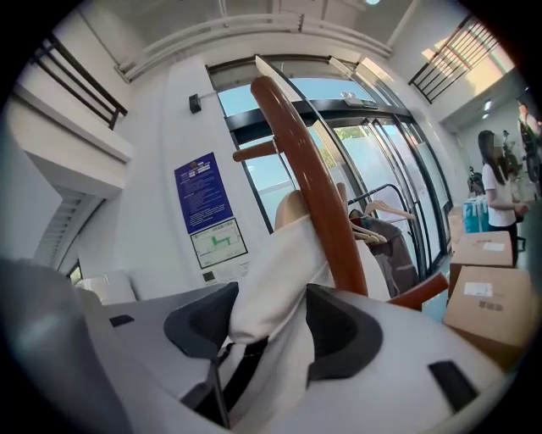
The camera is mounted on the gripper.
How far is the spot at pixel (x=251, y=104) away from the spot at pixel (x=373, y=252) in cm?
191.0 cm
How far back is the spot at pixel (x=251, y=104) relative to the spot at pixel (x=155, y=212), as seen by the camera in cm?
56.4 cm
Find the depth of the spot at pixel (x=274, y=190). In cm, please.
109.7 cm
From the camera, how far is the spot at pixel (x=373, y=252) in cm?
60.9 cm
